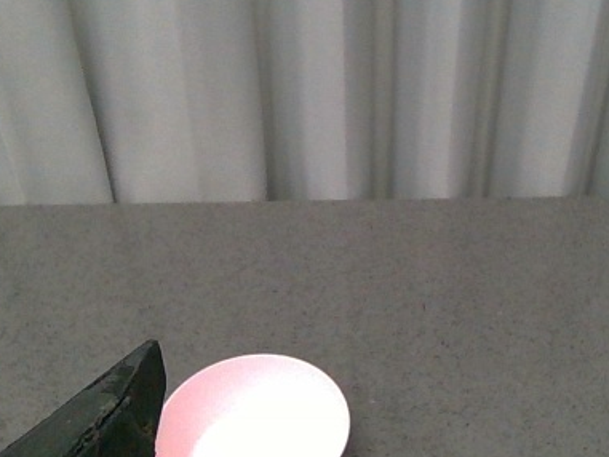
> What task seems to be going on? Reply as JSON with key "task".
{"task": "reaching for a pink bowl or cup"}
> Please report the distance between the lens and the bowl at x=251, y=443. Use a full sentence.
As far as I can tell, the bowl at x=251, y=443 is 44.7 cm from the camera.
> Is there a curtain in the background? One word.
Yes
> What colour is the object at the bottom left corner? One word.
Black
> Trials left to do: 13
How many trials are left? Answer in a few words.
13 trials left
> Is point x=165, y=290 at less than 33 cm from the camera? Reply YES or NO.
NO
